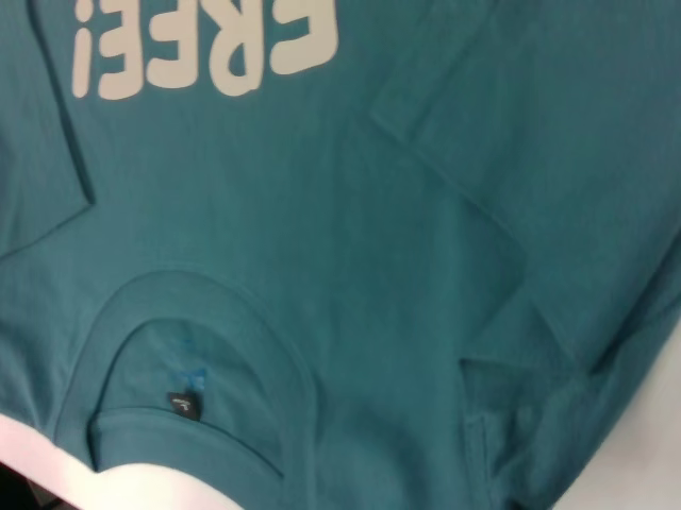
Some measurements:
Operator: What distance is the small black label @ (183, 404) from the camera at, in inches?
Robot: around 12.8 inches
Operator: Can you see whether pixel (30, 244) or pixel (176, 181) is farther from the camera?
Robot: pixel (30, 244)
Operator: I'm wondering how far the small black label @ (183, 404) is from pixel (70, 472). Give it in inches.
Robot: around 4.6 inches
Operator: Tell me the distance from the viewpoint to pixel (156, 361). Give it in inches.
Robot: around 13.2 inches
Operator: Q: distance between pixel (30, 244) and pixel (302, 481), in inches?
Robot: around 9.1 inches
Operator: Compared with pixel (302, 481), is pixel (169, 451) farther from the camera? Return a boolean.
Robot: true
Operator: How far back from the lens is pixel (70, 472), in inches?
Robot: around 15.2 inches
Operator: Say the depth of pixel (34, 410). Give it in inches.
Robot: around 15.5 inches
